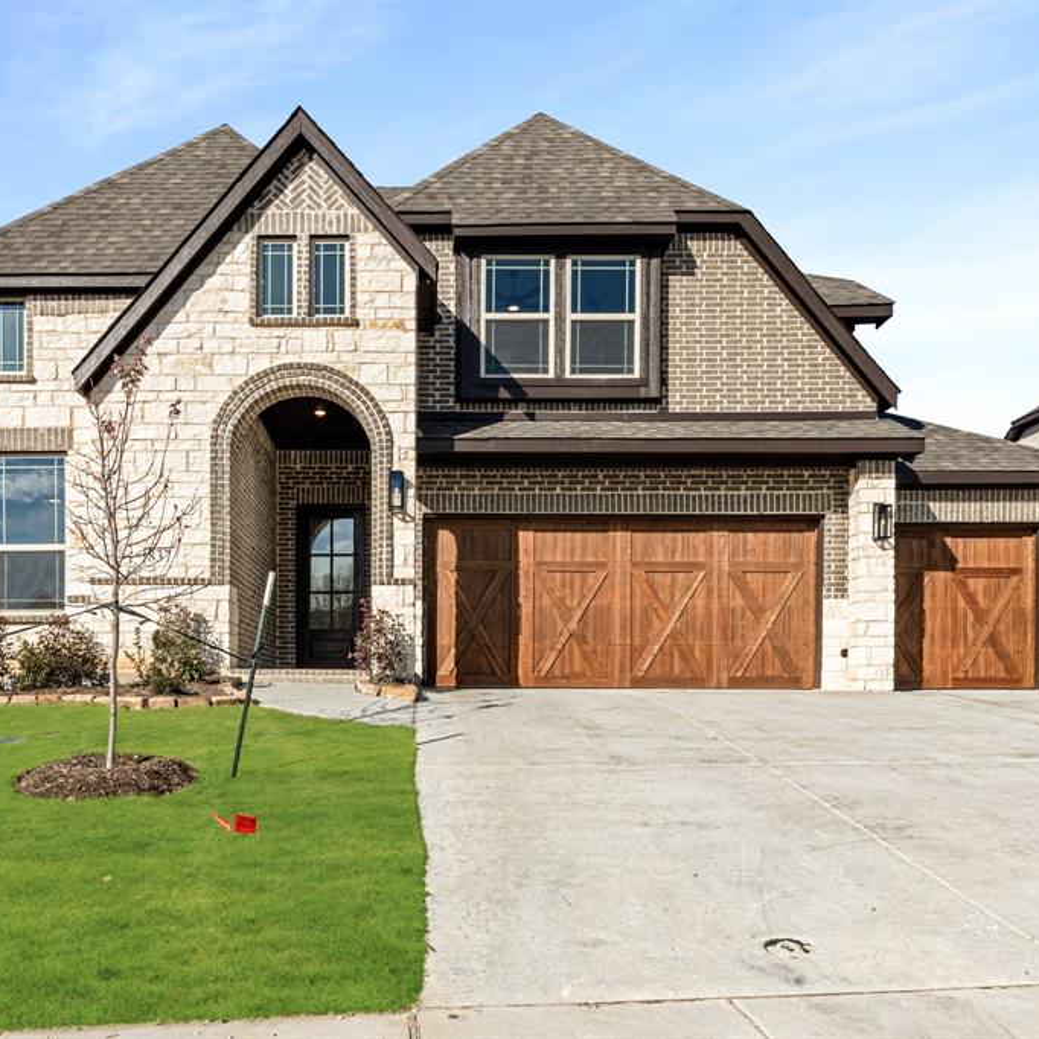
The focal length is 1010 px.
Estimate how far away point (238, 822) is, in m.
7.387
